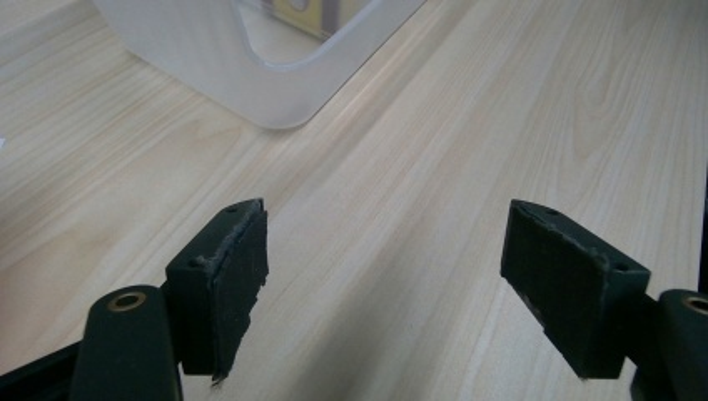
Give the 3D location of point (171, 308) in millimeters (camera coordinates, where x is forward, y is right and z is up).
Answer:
(68, -35, -20)

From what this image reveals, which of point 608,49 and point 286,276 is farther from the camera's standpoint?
point 608,49

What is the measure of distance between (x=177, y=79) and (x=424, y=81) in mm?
145

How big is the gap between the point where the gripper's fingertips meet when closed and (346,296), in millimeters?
54

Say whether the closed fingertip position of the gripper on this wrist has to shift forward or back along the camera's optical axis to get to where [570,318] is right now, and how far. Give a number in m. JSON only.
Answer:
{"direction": "back", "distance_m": 0.040}

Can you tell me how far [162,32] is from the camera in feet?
0.544

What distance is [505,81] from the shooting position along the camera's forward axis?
234mm

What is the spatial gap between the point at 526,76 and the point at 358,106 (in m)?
0.119

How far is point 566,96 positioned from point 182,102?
0.235 meters

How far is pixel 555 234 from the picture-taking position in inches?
3.08

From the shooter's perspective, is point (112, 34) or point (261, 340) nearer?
point (261, 340)

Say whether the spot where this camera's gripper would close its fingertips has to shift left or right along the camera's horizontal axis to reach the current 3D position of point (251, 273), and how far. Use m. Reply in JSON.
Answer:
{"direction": "left", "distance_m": 0.034}

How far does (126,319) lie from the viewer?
0.198 feet

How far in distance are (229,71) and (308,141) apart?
5.3 cm

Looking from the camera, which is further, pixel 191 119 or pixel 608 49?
pixel 608 49

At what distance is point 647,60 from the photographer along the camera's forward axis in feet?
0.857

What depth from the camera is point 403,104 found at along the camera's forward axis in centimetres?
21.4

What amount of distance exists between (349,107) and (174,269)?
160 mm

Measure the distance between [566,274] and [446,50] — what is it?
0.206 m

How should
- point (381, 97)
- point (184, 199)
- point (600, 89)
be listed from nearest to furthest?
1. point (184, 199)
2. point (381, 97)
3. point (600, 89)

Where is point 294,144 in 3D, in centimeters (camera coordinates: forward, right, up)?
(19.2, -3.1, 3.0)

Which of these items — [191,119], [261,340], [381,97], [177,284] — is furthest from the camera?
[381,97]

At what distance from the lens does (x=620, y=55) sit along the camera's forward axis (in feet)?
0.856

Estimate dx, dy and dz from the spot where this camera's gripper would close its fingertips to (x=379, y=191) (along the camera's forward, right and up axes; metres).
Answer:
(0.069, 0.003, 0.012)

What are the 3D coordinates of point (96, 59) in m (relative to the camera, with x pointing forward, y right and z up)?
(0.208, -0.150, 0.082)

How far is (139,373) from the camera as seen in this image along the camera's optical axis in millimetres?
50

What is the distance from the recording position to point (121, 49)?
0.214 m
